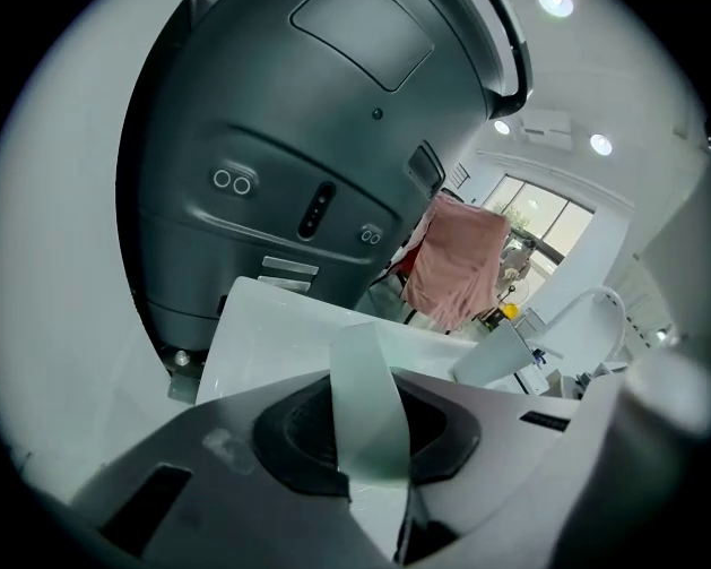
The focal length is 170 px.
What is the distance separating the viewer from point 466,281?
72.6 centimetres

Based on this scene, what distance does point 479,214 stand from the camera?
0.59 metres

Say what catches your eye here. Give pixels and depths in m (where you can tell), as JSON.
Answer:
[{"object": "dish", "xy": [362, 376]}, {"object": "large dark grey machine", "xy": [321, 187], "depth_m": 0.208}]

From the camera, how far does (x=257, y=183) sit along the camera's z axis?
17.0cm

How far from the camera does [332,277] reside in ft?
1.11

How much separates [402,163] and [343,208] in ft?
0.39

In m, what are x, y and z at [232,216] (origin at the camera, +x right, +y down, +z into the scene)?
(-0.156, -0.086, 0.181)

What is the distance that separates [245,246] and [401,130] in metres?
0.27

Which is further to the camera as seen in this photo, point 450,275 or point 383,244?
point 450,275

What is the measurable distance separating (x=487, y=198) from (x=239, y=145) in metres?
7.25

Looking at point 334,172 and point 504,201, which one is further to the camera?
point 504,201

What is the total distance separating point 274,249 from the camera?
239mm

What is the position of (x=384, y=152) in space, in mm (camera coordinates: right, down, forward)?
(41, -186, 203)

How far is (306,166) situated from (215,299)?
0.25m

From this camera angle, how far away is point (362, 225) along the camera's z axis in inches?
11.11

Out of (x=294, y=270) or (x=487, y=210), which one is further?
(x=487, y=210)

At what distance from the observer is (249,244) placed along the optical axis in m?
0.22

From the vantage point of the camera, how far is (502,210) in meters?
4.36
